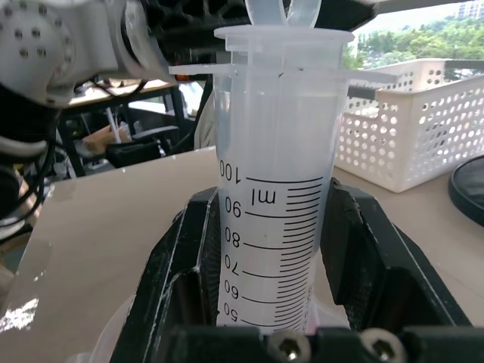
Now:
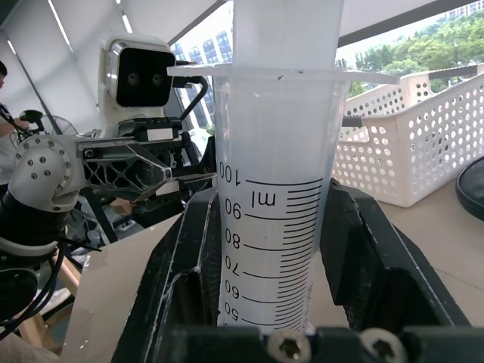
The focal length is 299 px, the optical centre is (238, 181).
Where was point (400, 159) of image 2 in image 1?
[402, 143]
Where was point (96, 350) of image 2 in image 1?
[56, 286]
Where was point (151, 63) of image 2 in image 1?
out of view
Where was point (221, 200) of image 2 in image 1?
on the gripper
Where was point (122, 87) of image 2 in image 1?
out of view
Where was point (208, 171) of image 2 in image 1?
hidden
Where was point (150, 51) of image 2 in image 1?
out of view
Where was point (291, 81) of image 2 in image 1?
moved
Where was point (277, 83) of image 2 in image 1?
moved
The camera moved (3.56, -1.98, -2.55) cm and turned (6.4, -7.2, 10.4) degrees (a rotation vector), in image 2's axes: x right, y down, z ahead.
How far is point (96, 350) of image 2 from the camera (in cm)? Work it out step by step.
In image 1: (56, 286)
Lens distortion: small
Without the rotation = (56, 286) rotated by (-6.4, 7.2, -10.4) degrees = (120, 345)
Shift in x = 120 - 96 = 24 px
Pixels from centre = 120 - 238 = -118 px
Depth = (focal length * move right - pixels from centre * move ahead) / shift = (299 * 3.56 - (-118) * (-2.55)) / 24 = (1064.44 - 300.9) / 24 = 763.54 / 24 = 31.8 cm
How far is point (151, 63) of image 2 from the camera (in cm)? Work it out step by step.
In image 1: out of view, so can't triangulate
Depth by eye: about 19.4 cm
